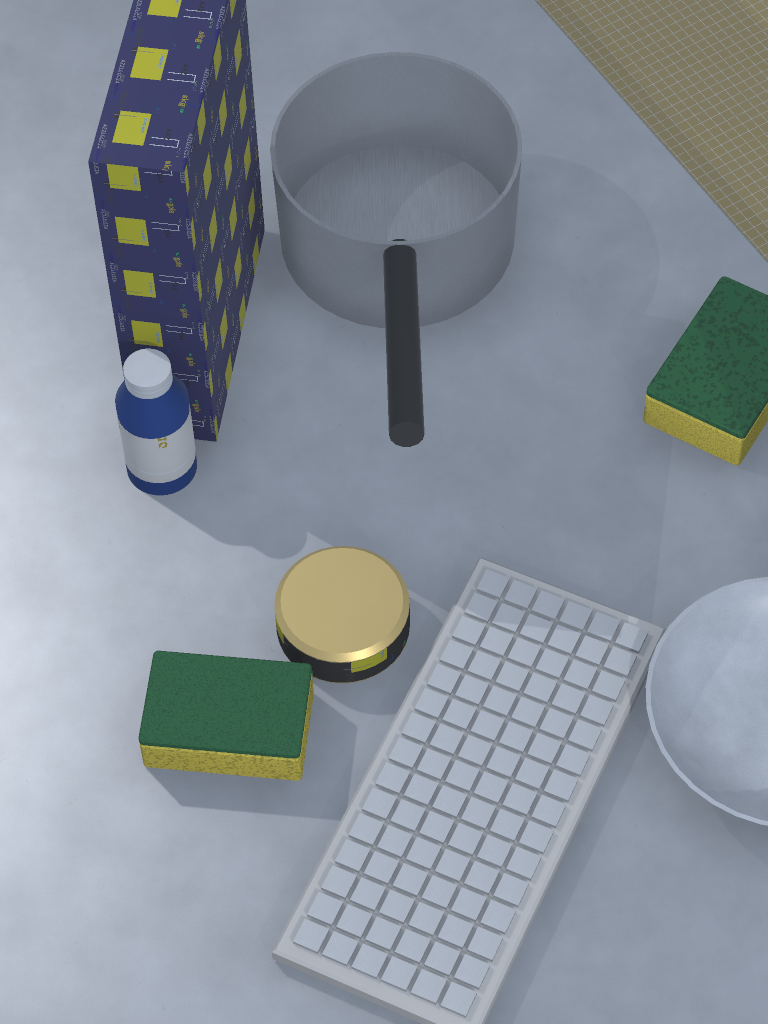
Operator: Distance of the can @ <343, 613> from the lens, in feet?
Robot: 5 ft
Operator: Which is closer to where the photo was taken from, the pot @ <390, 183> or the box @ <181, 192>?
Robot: the box
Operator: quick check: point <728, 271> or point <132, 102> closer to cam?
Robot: point <132, 102>
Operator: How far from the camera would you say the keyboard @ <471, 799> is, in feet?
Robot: 5 ft
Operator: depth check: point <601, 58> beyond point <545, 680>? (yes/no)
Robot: yes
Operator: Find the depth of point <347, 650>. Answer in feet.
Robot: 5 ft
